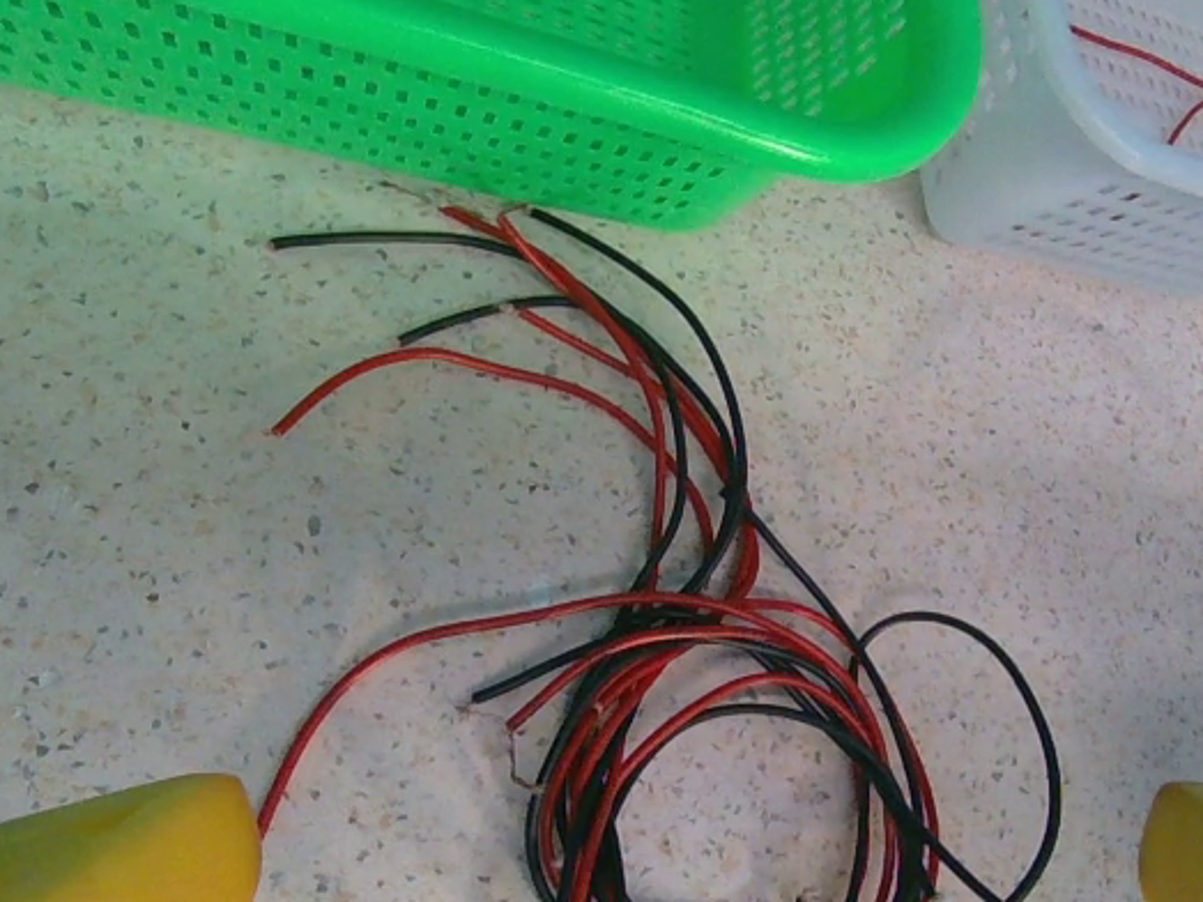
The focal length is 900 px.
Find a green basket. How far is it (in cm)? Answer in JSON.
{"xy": [633, 86], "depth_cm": 19.7}
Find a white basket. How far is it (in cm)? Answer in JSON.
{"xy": [1059, 169], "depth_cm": 28.6}
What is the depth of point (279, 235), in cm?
25.6
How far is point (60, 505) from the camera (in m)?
0.215
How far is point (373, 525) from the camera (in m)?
0.244
